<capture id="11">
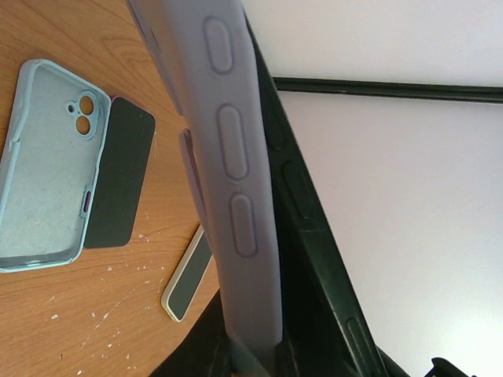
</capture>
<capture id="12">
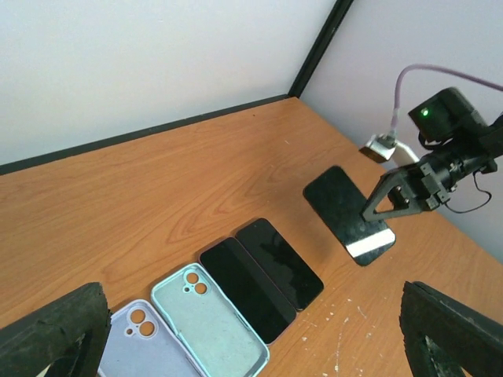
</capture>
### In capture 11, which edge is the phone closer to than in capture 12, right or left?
left

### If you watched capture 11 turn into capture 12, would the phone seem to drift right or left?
right

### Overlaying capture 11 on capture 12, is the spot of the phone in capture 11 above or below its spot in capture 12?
above

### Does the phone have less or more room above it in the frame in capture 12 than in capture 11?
more

